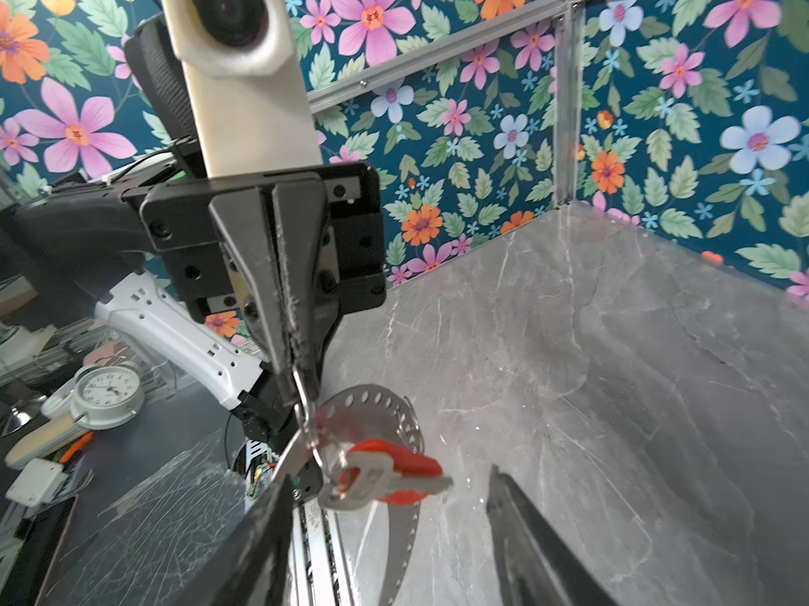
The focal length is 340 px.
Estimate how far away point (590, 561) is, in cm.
35.3
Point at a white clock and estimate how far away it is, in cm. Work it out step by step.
Position in the image: (108, 393)
Opposite edges: (101, 366), (110, 428)
Size in pixels = √((110 − 101)² + (428 − 366)²) = 63 px
Physical size ≈ 12.0 cm
Depth = focal length × physical size / size in pixels = 340 × 12.0 / 63 = 64.8 cm
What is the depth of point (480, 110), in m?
0.735
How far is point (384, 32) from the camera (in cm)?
60.8
